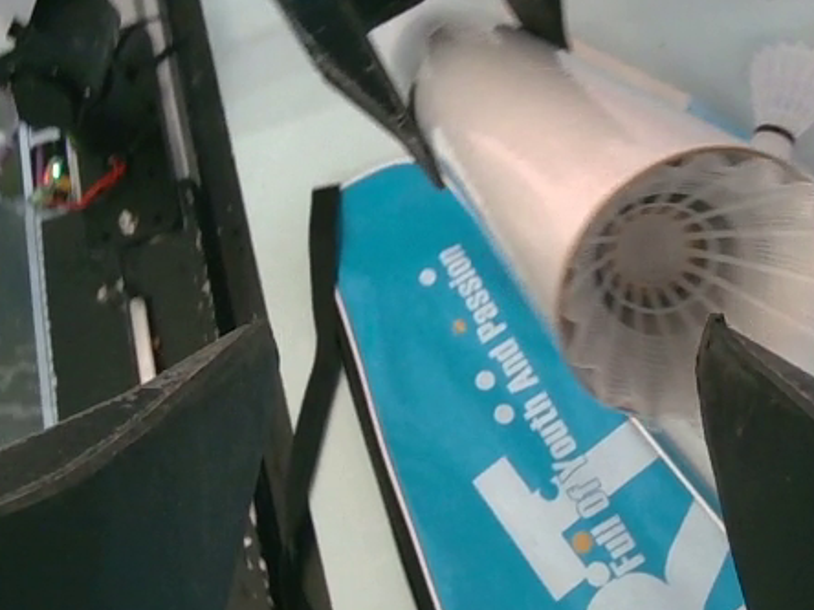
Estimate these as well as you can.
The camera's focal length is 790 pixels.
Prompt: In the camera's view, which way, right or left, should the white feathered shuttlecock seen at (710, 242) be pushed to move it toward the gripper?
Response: left

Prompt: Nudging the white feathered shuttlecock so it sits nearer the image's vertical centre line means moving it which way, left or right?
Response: left

